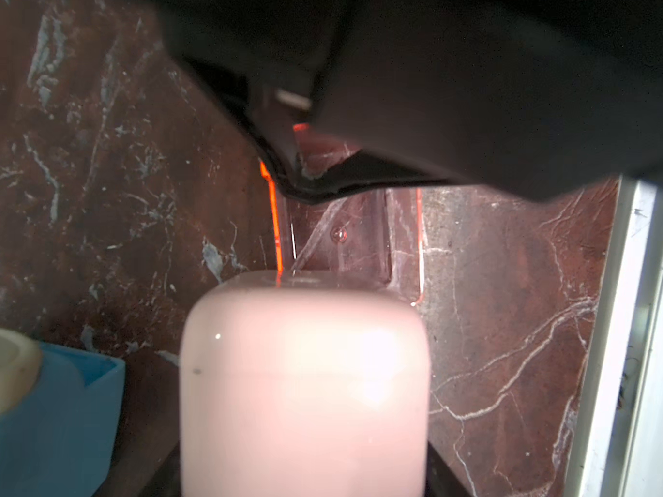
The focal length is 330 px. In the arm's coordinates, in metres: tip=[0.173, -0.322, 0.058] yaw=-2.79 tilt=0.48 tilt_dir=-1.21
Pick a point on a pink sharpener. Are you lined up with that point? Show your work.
Pink sharpener: at (304, 389)
Going straight down, the gripper lands at: (301, 434)
Error right in the image: about 0.001 m
Error up in the image: about 0.025 m
Image right, in the arm's axes = (cos(yaw), sin(yaw)) = (cos(-2.79), sin(-2.79)) = (-0.939, -0.344)
Image up, in the arm's axes = (-sin(yaw), cos(yaw)) = (0.344, -0.939)
Move = error right * image right + error up * image up = 0.001 * (-0.939, -0.344) + 0.025 * (0.344, -0.939) = (0.008, -0.024) m
New position = tip + move = (0.173, -0.322) + (0.008, -0.024) = (0.181, -0.346) m
Length of the move = sqrt(0.008^2 + (-0.024)^2) = 0.025 m
Lined up (within 0.02 m)? 0.025 >= 0.02, so no
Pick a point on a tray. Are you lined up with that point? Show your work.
Tray: at (350, 234)
Going straight down, the gripper lands at: (301, 434)
Error right in the image: about 0.022 m
Error up in the image: about 0.057 m
Image right, in the arm's axes = (cos(yaw), sin(yaw)) = (cos(-2.79), sin(-2.79)) = (-0.939, -0.344)
Image up, in the arm's axes = (-sin(yaw), cos(yaw)) = (0.344, -0.939)
Move = error right * image right + error up * image up = 0.022 * (-0.939, -0.344) + 0.057 * (0.344, -0.939) = (-0.001, -0.061) m
New position = tip + move = (0.173, -0.322) + (-0.001, -0.061) = (0.172, -0.383) m
Length of the move = sqrt((-0.001)^2 + (-0.061)^2) = 0.061 m
Lined up (within 0.02 m)? 0.061 >= 0.02, so no
